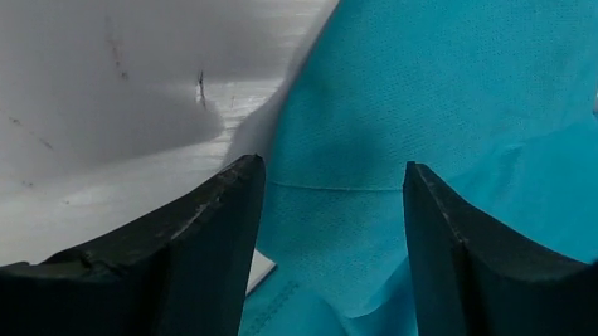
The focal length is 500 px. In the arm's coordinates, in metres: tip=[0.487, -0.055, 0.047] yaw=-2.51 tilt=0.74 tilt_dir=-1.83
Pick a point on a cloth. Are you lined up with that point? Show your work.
Cloth: pixel (453, 61)
Going straight down, the gripper lands at: (296, 142)
Offset right in the image ≈ 0.061 m
Offset up in the image ≈ 0.020 m
Image right, in the arm's axes = (cos(yaw), sin(yaw)) = (cos(-2.51), sin(-2.51)) = (-0.807, -0.590)
Image up, in the arm's axes = (-sin(yaw), cos(yaw)) = (0.590, -0.807)
Move = offset right * image right + offset up * image up = 0.061 * (-0.807, -0.590) + 0.020 * (0.590, -0.807) = (-0.037, -0.052) m
Goal = tip + move = (0.487, -0.055) + (-0.037, -0.052) = (0.450, -0.107) m
Distance to move = sqrt((-0.037)^2 + (-0.052)^2) = 0.064 m
Lined up (within 0.02 m)? 0.064 >= 0.02, so no
